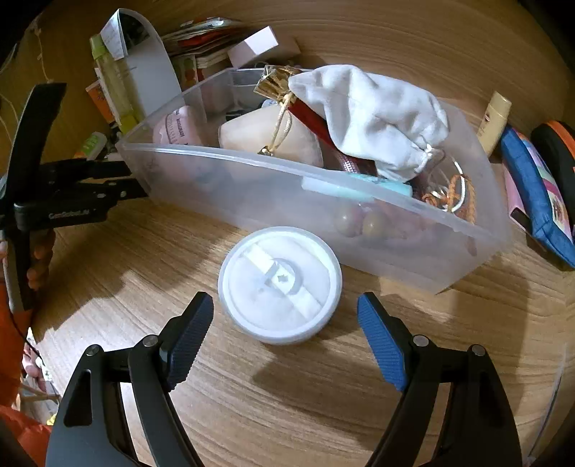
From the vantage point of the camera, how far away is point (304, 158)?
0.142m

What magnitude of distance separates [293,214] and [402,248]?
60mm

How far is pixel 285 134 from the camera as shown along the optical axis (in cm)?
13.2

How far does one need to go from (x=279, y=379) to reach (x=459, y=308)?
0.129 m

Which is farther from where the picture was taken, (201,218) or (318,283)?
(201,218)

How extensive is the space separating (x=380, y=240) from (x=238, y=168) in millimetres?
77

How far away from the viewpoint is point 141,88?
0.739ft

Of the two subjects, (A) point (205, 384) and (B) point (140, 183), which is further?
(B) point (140, 183)

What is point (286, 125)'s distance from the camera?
0.130 meters

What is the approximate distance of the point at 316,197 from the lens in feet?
0.316

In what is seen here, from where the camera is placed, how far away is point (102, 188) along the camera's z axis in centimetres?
12.4

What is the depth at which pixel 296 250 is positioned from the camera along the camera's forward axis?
0.117 meters

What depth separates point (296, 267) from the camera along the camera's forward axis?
11.2cm

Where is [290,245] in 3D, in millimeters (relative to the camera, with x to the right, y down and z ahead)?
(3, 4, 119)

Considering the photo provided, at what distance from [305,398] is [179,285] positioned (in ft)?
0.365

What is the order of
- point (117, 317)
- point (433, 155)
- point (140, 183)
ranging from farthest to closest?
point (140, 183) → point (117, 317) → point (433, 155)

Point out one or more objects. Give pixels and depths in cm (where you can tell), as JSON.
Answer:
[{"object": "clear plastic bin", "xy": [288, 186]}, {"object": "blue pouch", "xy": [538, 200]}, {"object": "round white lidded jar", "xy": [280, 284], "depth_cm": 10.8}, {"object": "white cloth pouch", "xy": [373, 111], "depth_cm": 9.6}]

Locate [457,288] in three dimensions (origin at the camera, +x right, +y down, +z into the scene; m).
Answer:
(0.124, 0.036, 0.122)
